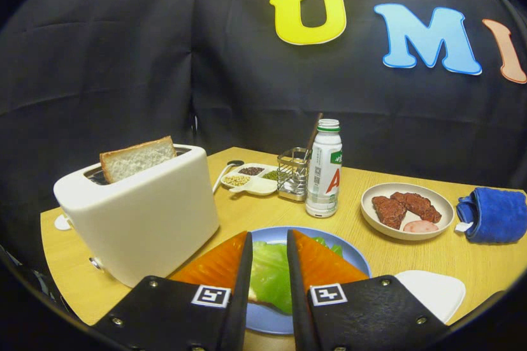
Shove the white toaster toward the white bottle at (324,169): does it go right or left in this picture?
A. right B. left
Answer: A
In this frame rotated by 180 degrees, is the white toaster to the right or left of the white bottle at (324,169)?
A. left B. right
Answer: B
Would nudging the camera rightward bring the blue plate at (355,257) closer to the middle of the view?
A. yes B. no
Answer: A
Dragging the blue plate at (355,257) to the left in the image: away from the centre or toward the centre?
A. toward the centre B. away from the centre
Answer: A
